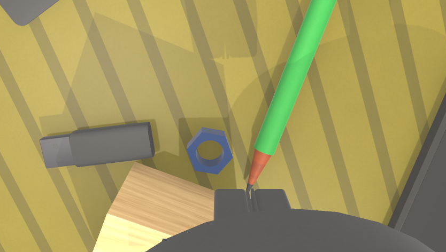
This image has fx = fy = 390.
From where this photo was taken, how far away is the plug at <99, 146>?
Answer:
0.15 meters
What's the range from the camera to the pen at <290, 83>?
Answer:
0.15 meters
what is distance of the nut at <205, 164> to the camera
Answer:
0.16 meters
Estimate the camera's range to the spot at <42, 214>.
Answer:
0.16 meters
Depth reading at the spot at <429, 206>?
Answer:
0.16 meters
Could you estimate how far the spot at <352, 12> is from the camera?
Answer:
0.15 meters
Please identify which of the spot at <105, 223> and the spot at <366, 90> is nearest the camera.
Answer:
the spot at <105, 223>
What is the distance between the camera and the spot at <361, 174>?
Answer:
0.16 meters
